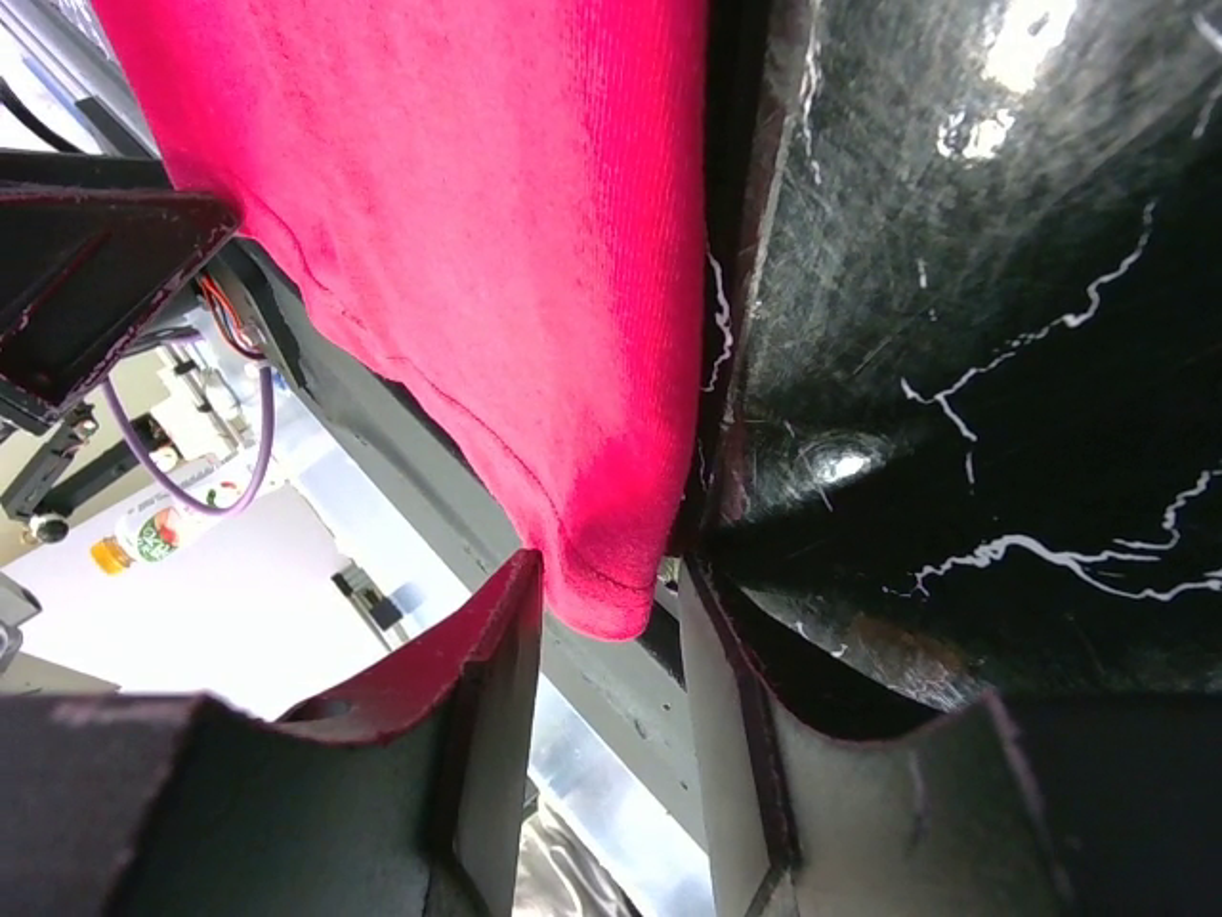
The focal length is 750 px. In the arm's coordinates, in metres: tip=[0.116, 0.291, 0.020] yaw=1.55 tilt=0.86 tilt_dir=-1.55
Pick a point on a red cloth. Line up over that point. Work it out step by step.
Red cloth: pixel (472, 176)
Spot straight below the gripper: (609, 564)
Offset right in the picture ≈ -0.035 m
Offset up in the picture ≈ 0.067 m
Picture right, in the arm's axes = (cos(yaw), sin(yaw)) = (cos(1.55), sin(1.55)) = (0.021, 1.000)
Picture up, in the arm's axes = (-sin(yaw), cos(yaw)) = (-1.000, 0.021)
Move = offset right · picture right + offset up · picture up = -0.035 · (0.021, 1.000) + 0.067 · (-1.000, 0.021) = (-0.068, -0.034) m
New position = tip + move = (0.116, 0.291) + (-0.068, -0.034) = (0.048, 0.257) m
Length of the move = √((-0.068)² + (-0.034)²) = 0.076 m
Lined up already (within 0.02 m)? 0.076 ≥ 0.02, so no
